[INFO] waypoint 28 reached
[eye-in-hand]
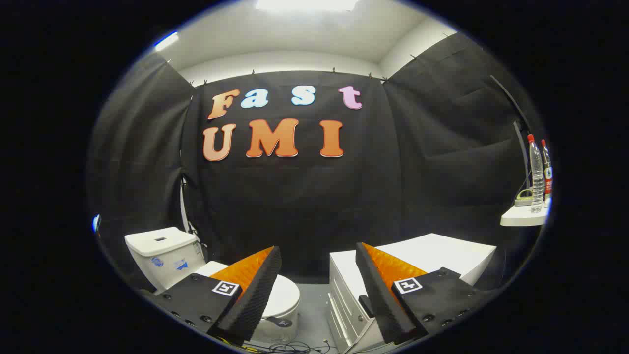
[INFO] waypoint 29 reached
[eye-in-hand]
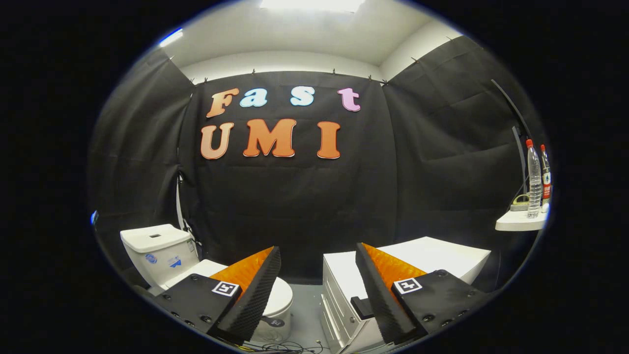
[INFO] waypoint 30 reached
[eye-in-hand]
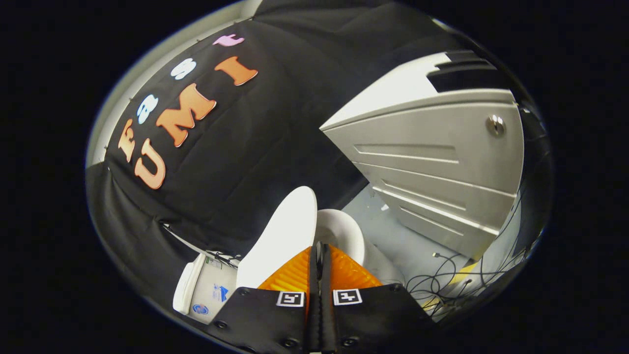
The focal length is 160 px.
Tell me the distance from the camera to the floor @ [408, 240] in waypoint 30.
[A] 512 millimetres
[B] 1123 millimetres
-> A
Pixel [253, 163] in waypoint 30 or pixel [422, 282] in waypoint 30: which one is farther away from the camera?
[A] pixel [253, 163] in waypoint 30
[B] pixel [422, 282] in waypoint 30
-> A
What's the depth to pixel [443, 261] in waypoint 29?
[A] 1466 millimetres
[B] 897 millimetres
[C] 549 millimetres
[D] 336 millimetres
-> D
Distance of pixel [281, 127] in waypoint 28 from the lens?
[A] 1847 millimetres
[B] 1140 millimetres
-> B
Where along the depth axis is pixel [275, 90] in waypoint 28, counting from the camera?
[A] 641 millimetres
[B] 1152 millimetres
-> B
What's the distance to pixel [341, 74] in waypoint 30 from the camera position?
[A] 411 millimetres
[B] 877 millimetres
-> B
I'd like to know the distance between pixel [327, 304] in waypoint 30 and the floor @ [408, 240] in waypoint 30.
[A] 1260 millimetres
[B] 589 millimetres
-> B
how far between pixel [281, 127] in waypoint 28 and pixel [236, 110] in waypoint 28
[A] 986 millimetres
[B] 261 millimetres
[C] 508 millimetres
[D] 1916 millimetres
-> C
